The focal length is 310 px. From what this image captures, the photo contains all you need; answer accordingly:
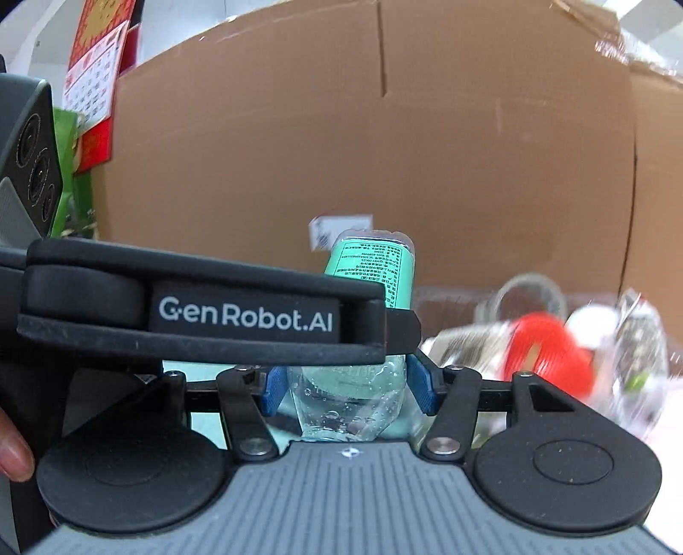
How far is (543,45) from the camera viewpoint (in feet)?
0.845

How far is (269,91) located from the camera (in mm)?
370

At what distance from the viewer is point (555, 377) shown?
0.224 metres

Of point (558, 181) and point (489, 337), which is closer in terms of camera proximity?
point (489, 337)

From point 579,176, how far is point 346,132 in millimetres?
302

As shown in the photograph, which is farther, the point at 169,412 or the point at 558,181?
the point at 558,181

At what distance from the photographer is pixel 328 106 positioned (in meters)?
0.359

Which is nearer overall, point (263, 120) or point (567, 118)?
point (567, 118)

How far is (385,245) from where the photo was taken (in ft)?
0.533

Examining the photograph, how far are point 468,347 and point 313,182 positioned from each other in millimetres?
275

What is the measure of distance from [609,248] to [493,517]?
440mm

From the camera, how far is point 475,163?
339mm

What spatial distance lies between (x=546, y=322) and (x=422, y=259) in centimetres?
17.9

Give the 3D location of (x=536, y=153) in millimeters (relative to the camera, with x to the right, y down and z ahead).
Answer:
(224, -148, 313)

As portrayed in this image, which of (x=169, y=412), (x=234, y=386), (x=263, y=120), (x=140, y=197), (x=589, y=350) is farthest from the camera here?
(x=140, y=197)

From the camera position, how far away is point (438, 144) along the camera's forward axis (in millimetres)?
342

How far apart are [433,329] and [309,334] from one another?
0.354 meters

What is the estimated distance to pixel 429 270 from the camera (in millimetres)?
397

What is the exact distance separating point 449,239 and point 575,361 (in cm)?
21.2

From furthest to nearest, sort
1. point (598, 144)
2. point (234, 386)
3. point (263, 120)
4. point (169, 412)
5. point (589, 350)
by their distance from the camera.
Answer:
point (263, 120), point (598, 144), point (589, 350), point (234, 386), point (169, 412)

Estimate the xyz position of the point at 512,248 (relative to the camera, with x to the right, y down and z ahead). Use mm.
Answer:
(203, -35, 361)

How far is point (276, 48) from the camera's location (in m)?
0.345

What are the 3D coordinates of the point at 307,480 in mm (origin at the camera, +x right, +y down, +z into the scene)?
(-8, 36, 48)
